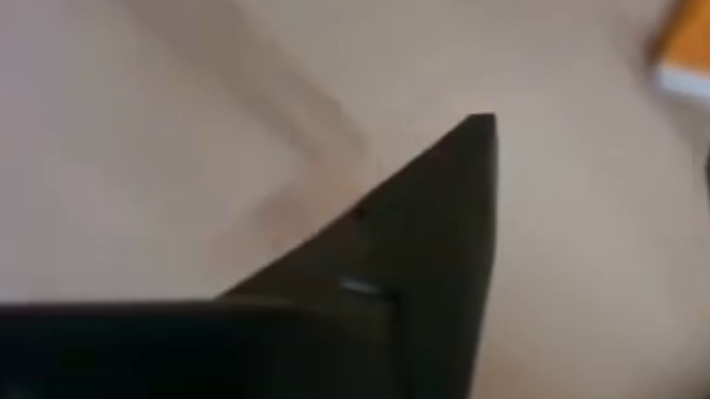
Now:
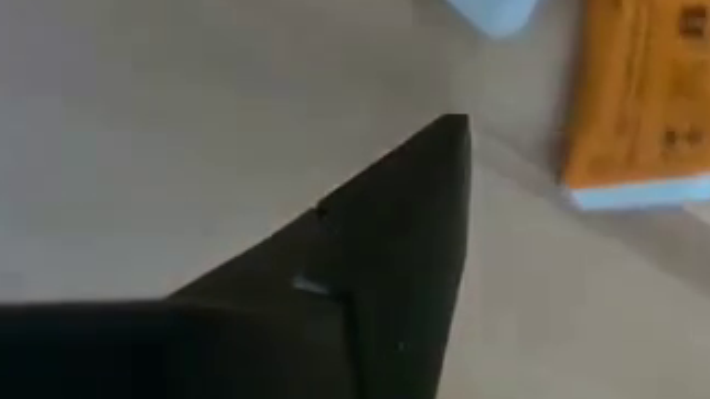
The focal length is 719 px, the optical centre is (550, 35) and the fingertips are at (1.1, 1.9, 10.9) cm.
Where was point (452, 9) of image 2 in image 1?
out of view
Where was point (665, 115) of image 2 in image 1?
out of view
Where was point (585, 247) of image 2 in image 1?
[652, 129]
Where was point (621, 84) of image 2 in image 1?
out of view
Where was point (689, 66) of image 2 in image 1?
out of view
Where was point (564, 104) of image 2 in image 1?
[674, 7]
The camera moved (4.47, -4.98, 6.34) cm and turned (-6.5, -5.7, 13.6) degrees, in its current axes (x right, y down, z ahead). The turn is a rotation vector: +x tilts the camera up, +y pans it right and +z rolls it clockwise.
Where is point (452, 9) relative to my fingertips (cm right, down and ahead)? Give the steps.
Match in image 1: out of view, so can't triangulate
Depth by eye ~ 11.2 cm
Right of the camera = (x - centre x) * depth / focal length = (452 - 550) * 11.2 / 719 = -1.5 cm
Down from the camera = (y - centre y) * depth / focal length = (9 - 35) * 11.2 / 719 = -0.4 cm
From the fingertips = (right, down, depth) - fingertips = (-1.5, -0.4, 11.2) - (1.1, 1.9, 10.9) = (-2.6, -2.3, 0.3) cm
Would closing now pinch that exact spot? no
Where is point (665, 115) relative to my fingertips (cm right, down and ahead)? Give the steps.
Match in image 1: out of view, so can't triangulate
Depth by eye ~ 12.2 cm
Right of the camera = (x - centre x) * depth / focal length = (665 - 550) * 12.2 / 719 = 2.0 cm
Down from the camera = (y - centre y) * depth / focal length = (115 - 35) * 12.2 / 719 = 1.4 cm
From the fingertips = (right, down, depth) - fingertips = (2.0, 1.4, 12.2) - (1.1, 1.9, 10.9) = (0.9, -0.5, 1.3) cm
Would closing now pinch that exact spot? maybe
